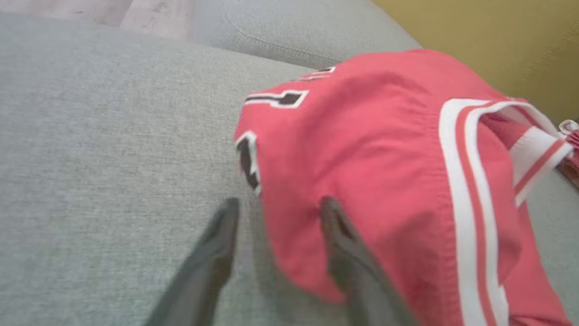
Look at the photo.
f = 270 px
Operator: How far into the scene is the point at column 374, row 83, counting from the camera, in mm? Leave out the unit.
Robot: 125
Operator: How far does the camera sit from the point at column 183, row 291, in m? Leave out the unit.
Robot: 0.064
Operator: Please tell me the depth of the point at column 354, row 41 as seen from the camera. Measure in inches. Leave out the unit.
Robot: 21.0
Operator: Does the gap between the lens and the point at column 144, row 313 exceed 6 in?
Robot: No.
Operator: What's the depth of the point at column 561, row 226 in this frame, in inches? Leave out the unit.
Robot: 9.5
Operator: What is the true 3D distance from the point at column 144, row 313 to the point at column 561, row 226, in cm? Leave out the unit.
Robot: 33.7
